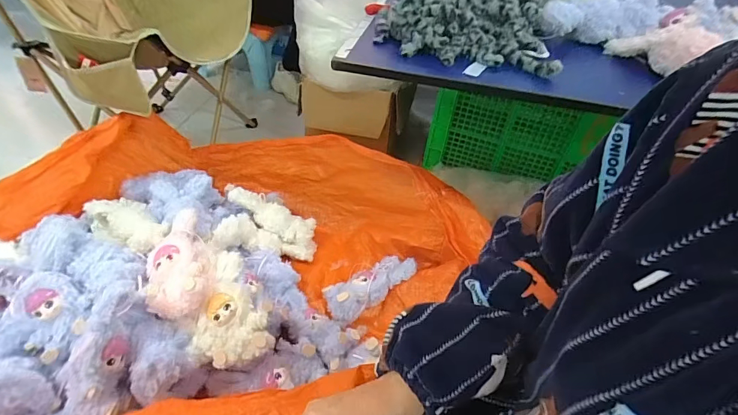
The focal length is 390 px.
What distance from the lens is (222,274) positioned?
2.497 ft

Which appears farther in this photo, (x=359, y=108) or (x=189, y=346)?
(x=359, y=108)

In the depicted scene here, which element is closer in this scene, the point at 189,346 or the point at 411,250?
the point at 189,346

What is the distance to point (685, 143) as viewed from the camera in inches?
8.18

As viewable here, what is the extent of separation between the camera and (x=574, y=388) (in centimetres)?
23.5

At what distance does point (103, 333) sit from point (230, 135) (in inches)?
37.72

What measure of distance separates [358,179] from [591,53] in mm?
573

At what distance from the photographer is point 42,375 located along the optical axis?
59.9cm

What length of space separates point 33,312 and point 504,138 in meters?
1.069

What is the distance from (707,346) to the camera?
0.577ft

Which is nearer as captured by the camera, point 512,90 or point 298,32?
point 512,90

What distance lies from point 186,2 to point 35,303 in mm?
947

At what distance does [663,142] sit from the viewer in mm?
218

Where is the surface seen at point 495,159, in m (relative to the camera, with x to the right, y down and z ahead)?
(0.354, -0.133, 1.089)

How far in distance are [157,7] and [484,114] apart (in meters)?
1.016

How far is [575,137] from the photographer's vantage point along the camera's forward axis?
98.3cm

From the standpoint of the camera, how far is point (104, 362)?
58.2cm

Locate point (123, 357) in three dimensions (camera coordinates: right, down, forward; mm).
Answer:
(-386, 237, 616)

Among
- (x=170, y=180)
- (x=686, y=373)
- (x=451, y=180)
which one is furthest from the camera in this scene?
(x=170, y=180)

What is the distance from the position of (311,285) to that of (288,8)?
42.34 inches

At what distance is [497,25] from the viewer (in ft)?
2.191

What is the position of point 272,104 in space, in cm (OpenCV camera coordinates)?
(-38.9, -41.5, 156.7)

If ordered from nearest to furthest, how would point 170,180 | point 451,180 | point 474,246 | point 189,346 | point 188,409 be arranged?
point 188,409 < point 189,346 < point 474,246 < point 451,180 < point 170,180
